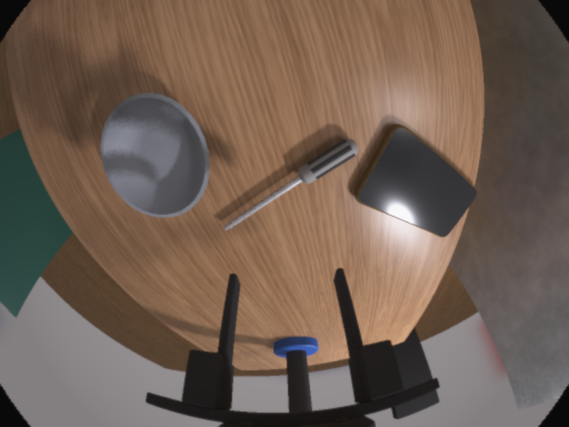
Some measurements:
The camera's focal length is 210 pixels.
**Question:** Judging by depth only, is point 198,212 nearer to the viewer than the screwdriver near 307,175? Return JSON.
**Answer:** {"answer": false}

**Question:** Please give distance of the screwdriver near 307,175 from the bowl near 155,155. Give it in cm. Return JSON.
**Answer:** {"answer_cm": 11.7}

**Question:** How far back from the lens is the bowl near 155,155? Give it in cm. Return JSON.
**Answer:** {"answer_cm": 13.3}

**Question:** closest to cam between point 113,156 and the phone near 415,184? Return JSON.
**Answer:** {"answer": "point 113,156"}

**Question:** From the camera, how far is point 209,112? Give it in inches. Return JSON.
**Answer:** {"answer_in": 4.9}

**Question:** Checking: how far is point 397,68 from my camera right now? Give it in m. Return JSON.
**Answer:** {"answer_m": 0.106}

